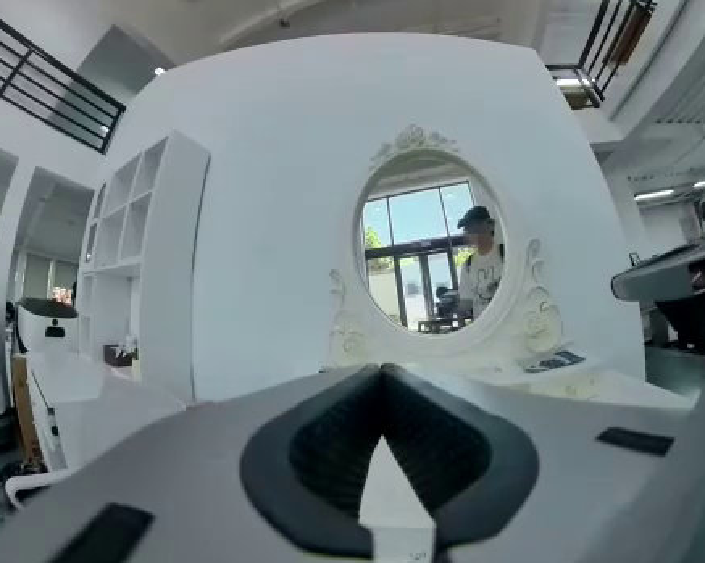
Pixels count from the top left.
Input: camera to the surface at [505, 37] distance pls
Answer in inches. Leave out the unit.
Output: 108.2
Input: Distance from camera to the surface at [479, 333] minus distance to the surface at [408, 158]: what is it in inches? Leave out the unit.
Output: -4.8
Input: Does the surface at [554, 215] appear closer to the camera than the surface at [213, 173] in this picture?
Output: yes
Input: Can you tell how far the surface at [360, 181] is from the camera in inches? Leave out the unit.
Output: 29.1
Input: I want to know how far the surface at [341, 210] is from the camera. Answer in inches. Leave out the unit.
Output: 29.8
